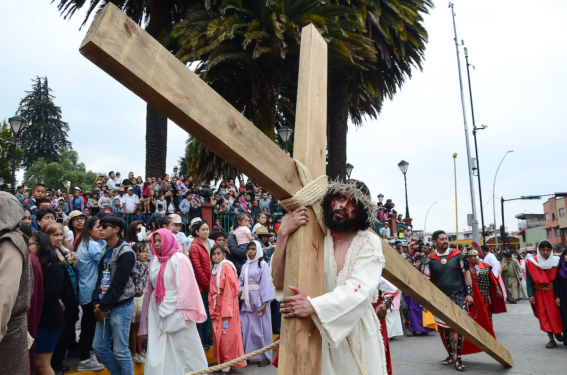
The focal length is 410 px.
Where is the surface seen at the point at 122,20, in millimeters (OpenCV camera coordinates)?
(-647, -674, 1651)

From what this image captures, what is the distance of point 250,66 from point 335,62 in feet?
10.1

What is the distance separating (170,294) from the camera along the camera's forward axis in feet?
16.7

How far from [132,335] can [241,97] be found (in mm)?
13295

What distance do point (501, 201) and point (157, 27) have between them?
26.8 m

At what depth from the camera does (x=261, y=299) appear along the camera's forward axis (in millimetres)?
6773

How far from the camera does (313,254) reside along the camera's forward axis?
2.29m

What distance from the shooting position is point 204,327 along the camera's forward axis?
23.0ft

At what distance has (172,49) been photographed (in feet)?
49.0

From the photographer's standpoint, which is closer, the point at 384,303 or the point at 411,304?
the point at 384,303

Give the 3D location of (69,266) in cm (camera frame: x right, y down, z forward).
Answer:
(-281, 103, 538)

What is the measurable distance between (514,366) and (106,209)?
9.42 metres

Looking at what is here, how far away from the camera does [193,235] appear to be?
9.45m

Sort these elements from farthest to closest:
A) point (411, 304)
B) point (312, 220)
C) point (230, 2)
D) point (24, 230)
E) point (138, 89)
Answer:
point (230, 2)
point (411, 304)
point (24, 230)
point (312, 220)
point (138, 89)

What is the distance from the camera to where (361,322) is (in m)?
2.57

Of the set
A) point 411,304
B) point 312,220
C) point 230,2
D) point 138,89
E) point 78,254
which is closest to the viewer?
point 138,89

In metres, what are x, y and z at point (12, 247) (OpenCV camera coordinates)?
(-1.75, 0.39, 2.66)

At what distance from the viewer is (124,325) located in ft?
15.4

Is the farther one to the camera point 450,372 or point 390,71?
point 390,71

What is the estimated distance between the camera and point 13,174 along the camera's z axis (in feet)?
40.8

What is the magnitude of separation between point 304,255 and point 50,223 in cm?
430

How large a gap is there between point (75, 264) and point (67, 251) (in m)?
0.29

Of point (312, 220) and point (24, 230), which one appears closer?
point (312, 220)
